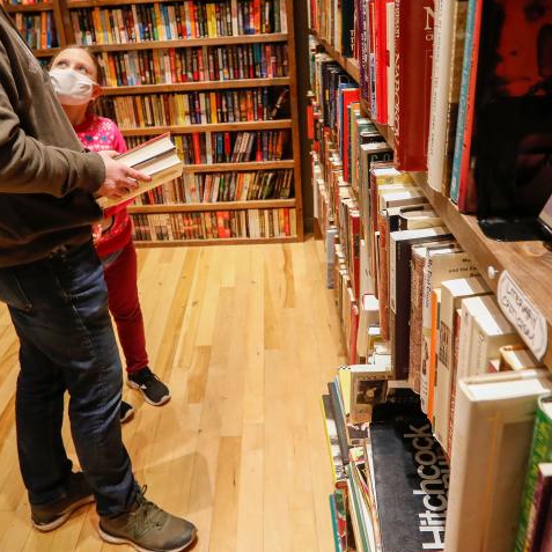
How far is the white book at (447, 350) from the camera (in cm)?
69.4
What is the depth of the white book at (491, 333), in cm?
58.7
